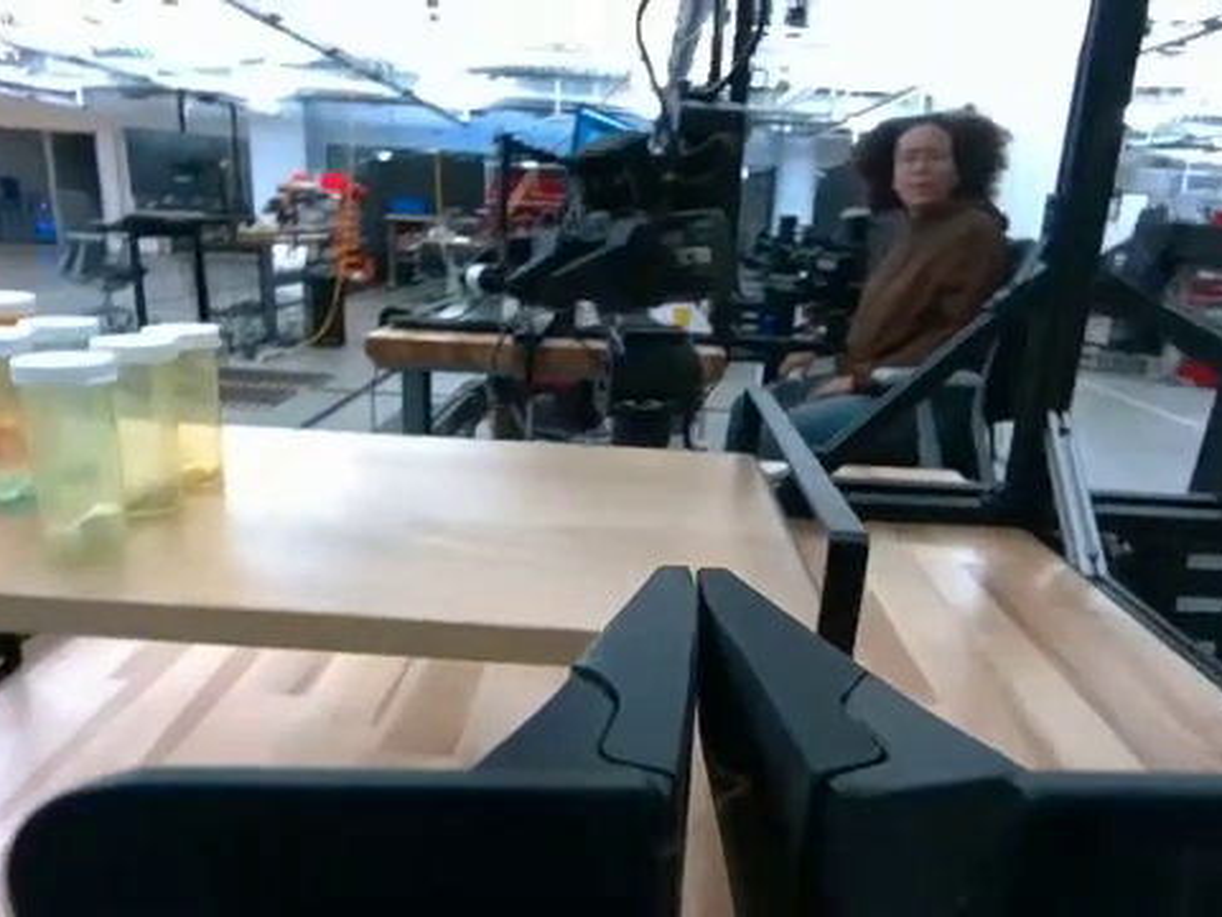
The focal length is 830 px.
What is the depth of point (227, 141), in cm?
458.6
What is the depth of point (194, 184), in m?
4.62
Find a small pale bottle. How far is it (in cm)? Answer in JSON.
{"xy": [62, 380], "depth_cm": 24.5}
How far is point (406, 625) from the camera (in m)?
0.23
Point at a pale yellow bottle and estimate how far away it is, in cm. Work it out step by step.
Pixel: (143, 393)
Edge pixels: (133, 334), (169, 509)
Size in the image = √((169 - 133)² + (509 - 334)²) = 179 px
True size ≈ 6.5 cm
Distance from the camera = focal length × true size / size in the image = 830 × 6.5 / 179 = 30.1 cm
